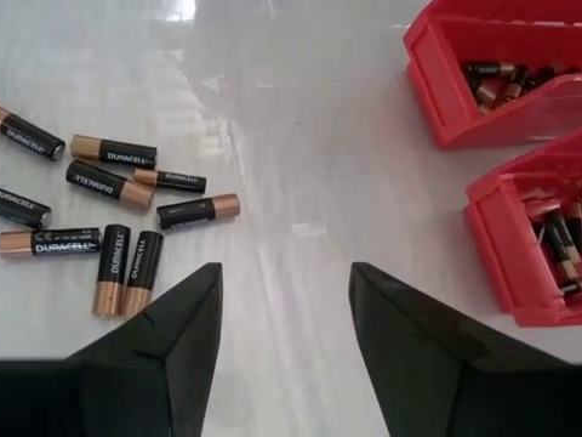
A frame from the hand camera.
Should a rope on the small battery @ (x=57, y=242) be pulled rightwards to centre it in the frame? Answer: yes
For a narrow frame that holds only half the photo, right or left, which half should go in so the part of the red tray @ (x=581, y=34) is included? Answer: right
